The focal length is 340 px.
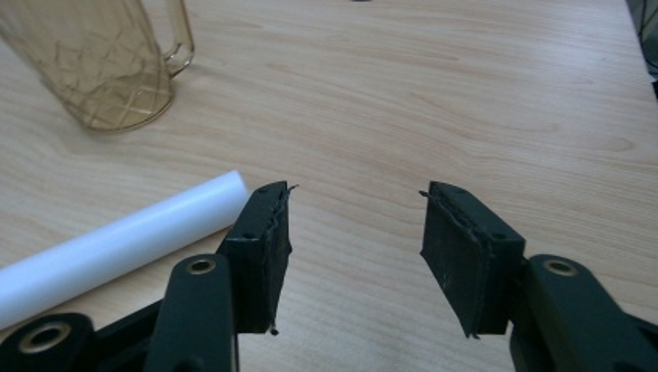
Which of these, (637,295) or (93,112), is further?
(93,112)

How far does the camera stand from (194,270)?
0.067 meters

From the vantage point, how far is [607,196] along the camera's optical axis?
184mm

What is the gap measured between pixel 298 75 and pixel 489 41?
16.6cm

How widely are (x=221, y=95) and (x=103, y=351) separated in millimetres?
217

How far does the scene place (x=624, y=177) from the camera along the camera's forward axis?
0.191 m

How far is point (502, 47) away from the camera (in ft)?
0.916

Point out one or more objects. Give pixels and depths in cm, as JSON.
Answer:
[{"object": "toothbrush handle", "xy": [117, 242], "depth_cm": 15.5}, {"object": "cup", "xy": [100, 58], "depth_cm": 19.0}]

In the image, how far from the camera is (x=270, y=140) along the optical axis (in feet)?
0.716

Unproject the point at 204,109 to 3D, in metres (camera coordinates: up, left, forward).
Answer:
(0.054, 0.088, 0.239)

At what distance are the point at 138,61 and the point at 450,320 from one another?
226 millimetres

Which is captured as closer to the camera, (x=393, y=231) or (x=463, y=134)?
(x=393, y=231)

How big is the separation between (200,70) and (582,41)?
31.8cm

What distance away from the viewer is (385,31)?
299 millimetres

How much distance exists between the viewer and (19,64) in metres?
0.284

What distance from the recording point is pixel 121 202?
0.191 meters

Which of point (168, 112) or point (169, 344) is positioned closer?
point (169, 344)

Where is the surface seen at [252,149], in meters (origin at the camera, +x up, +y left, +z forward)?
(0.023, 0.048, 0.214)
